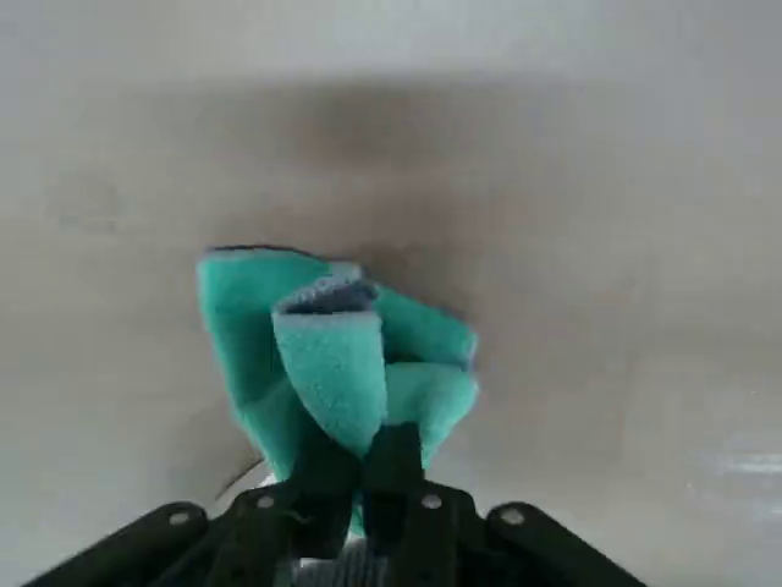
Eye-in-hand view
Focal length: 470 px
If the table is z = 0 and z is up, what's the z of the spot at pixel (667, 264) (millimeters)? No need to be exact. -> 0
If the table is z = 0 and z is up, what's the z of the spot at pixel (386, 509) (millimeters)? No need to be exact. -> 137
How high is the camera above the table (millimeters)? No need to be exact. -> 207
